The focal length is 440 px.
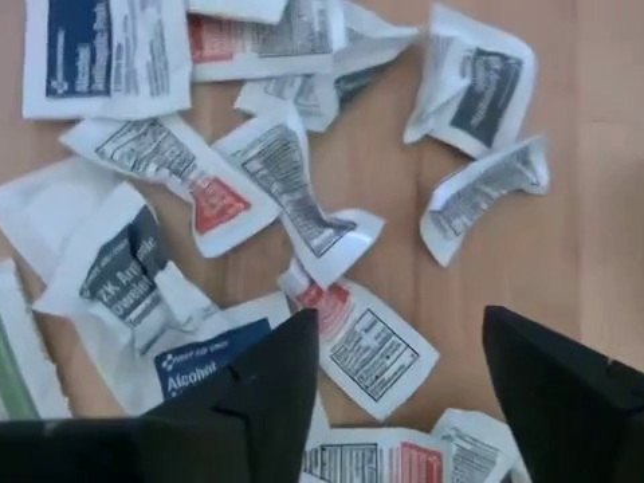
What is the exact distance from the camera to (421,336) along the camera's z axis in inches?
5.94

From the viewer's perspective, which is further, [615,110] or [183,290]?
[615,110]

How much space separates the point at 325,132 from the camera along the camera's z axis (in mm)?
149

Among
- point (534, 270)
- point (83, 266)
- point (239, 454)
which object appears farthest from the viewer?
point (534, 270)

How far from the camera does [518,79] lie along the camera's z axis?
6.17 inches

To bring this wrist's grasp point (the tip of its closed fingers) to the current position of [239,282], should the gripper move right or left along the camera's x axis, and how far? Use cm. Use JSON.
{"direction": "left", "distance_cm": 4.6}

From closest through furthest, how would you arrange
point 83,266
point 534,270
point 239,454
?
point 239,454
point 83,266
point 534,270

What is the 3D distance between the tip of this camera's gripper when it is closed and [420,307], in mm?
46

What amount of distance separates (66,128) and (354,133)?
0.300 ft

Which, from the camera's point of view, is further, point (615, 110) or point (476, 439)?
point (615, 110)

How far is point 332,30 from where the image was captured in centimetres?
14.9

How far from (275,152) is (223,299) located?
51mm

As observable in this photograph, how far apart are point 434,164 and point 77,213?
0.386ft

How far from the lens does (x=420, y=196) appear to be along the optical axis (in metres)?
0.15

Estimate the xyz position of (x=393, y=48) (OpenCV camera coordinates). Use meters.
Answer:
(0.025, -0.068, 0.151)

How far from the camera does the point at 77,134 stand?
13.9 centimetres

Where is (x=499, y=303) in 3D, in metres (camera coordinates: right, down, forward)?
(0.066, 0.023, 0.155)

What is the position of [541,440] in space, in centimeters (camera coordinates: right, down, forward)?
(4.1, 3.7, 7.6)

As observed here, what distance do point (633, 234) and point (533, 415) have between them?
5.01 inches

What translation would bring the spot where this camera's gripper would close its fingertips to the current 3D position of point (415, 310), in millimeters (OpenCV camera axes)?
(14, 4, 43)

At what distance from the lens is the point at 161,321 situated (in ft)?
0.43

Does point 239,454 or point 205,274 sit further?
point 205,274

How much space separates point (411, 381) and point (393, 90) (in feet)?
0.34

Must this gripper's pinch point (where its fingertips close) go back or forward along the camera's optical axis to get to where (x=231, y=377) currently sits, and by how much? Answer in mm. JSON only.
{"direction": "back", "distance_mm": 37}

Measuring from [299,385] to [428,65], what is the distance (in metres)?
0.12

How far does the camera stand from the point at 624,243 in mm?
164

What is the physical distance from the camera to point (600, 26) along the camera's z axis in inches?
6.66
